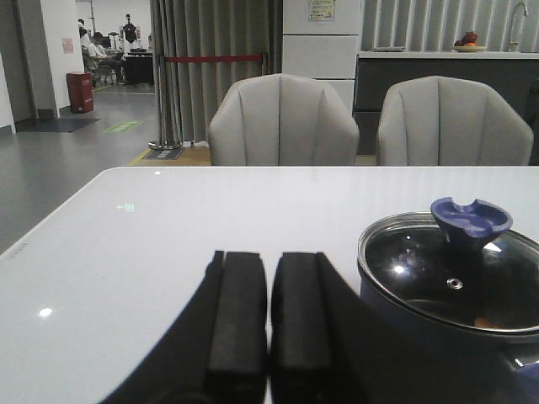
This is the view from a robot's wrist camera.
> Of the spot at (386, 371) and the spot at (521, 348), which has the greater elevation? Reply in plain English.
It's the spot at (386, 371).
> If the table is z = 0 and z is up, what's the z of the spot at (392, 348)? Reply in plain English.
It's 22.3 centimeters up.
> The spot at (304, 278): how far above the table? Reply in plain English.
It's 22.0 centimeters up.
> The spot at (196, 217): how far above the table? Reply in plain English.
It's 0.0 centimeters up.
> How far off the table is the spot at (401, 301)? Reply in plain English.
Its height is 9.1 centimeters.
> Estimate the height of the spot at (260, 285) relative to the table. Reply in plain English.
It's 22.1 centimeters up.
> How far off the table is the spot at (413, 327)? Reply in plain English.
Its height is 7.6 centimeters.
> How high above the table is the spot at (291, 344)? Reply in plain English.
It's 21.9 centimeters up.
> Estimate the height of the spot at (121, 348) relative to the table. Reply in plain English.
Its height is 0.0 centimeters.
